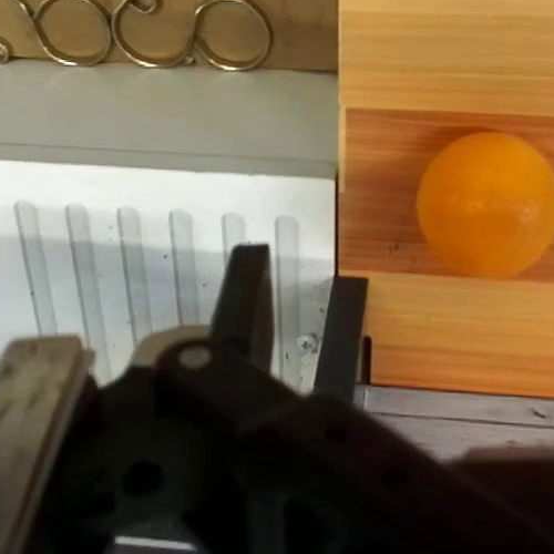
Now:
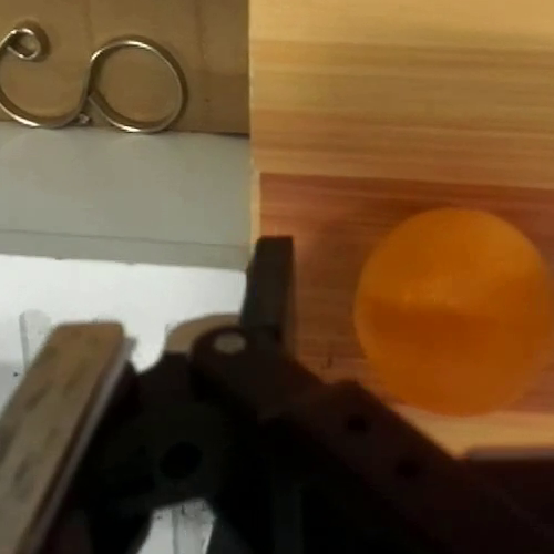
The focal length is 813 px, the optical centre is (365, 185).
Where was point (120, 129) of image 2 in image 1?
[219, 67]
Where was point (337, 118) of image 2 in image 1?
[402, 66]
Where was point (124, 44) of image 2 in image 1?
[222, 0]
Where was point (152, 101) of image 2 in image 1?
[244, 45]
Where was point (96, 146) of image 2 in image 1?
[201, 82]
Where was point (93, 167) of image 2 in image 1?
[204, 101]
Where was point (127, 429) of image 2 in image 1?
on the gripper
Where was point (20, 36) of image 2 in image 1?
out of view
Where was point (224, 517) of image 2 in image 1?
on the gripper
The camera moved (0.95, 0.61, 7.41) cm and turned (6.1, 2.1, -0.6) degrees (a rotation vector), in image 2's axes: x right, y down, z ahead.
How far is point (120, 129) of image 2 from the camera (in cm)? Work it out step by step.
In image 1: (219, 67)
Lens distortion: small
With the camera's turn undone = (219, 67) rotated by (-6.1, -2.1, 0.6) degrees = (190, 152)
Parallax in x = 190 - 120 = 70 px
Pixels from centre = 190 - 365 = -175 px
Depth = (focal length × move right - pixels from centre × move ahead) / parallax = (813 × 0.95 - (-175) × 7.41) / 70 = (772.35 - (-1296.75)) / 70 = 2069.1 / 70 = 29.6 cm
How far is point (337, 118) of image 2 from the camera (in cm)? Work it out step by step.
In image 1: (402, 66)
Lens distortion: small
With the camera's turn undone = (402, 66) rotated by (-6.1, -2.1, 0.6) degrees = (373, 154)
Parallax in x = 373 - 337 = 36 px
Pixels from centre = 373 - 365 = 8 px
Depth = (focal length × move right - pixels from centre × move ahead) / parallax = (813 × 0.95 - 8 × 7.41) / 36 = (772.35 - 59.28) / 36 = 713.07 / 36 = 19.8 cm
